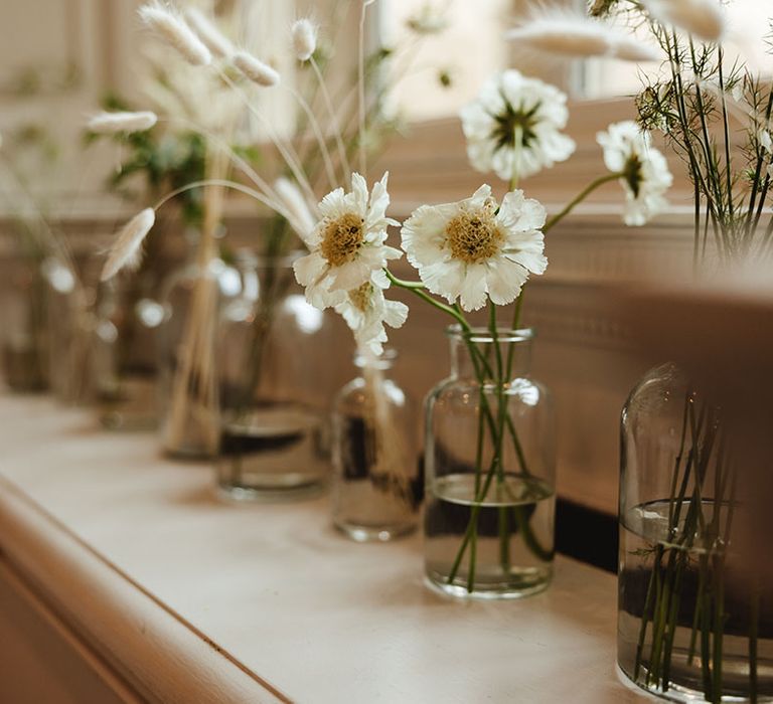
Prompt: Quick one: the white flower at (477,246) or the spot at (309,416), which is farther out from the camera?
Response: the spot at (309,416)

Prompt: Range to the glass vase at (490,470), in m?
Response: 0.870 m

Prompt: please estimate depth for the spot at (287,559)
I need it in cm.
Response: 94.8 cm

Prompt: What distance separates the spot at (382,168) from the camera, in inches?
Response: 48.7 in

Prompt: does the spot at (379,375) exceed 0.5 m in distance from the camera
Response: yes

